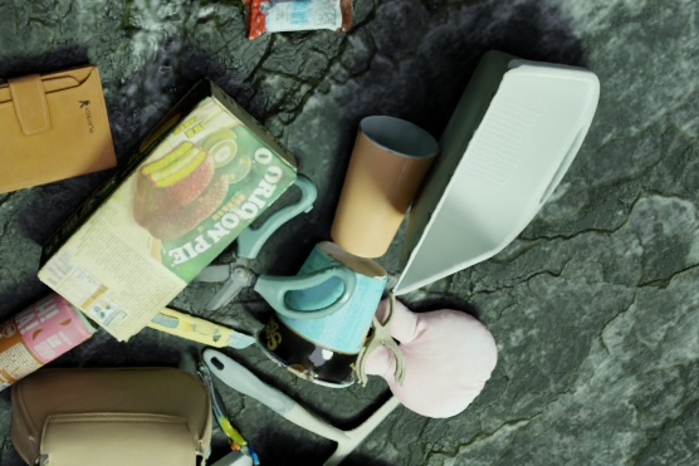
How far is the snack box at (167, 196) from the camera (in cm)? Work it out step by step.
Edge pixels: (256, 121), (77, 311)
True span across the view ≈ 24.1 cm
Apparent span = √((256 − 77)² + (311 − 121)²) = 261 px
Focal length ≈ 1150 px
Distance from the camera = focal length × true span / apparent span = 1150 × 24.1 / 261 = 106.2 cm
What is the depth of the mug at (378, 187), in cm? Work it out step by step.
Edge pixels: (405, 120), (341, 249)
True span across the view ≈ 13.9 cm
Apparent span = √((405 − 341)² + (249 − 120)²) = 144 px
Distance from the camera = focal length × true span / apparent span = 1150 × 13.9 / 144 = 111.0 cm
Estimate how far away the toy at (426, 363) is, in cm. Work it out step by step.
Edge pixels: (370, 344), (490, 378)
True span across the view ≈ 13.4 cm
Apparent span = √((490 − 370)² + (378 − 344)²) = 125 px
Distance from the camera = focal length × true span / apparent span = 1150 × 13.4 / 125 = 123.3 cm
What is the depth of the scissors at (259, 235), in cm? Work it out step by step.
Edge pixels: (316, 196), (207, 306)
True span across the view ≈ 15.1 cm
Apparent span = √((316 − 207)² + (306 − 196)²) = 155 px
Distance from the camera = focal length × true span / apparent span = 1150 × 15.1 / 155 = 112.0 cm
